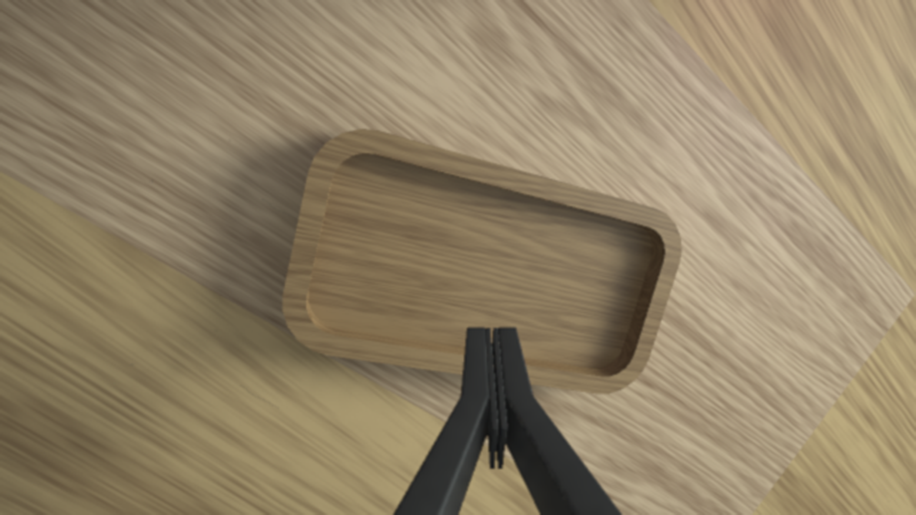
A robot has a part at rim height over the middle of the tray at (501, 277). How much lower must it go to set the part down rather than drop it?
9 millimeters
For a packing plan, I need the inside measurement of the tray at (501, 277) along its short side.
69 millimeters
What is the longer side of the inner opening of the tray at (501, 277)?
143 millimeters
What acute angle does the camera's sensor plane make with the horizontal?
18°
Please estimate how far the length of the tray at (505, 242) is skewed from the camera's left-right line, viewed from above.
15°
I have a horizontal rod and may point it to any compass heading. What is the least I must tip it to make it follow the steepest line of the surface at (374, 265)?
0°
